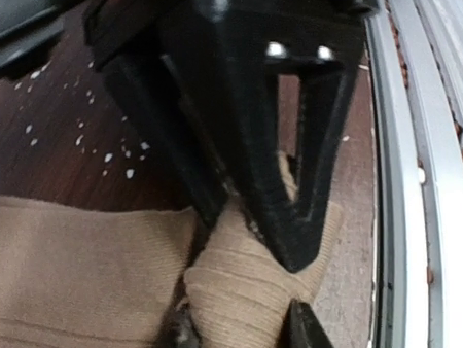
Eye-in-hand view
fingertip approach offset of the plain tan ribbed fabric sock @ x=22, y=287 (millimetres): 6
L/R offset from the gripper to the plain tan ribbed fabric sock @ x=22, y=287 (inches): 3 to the left
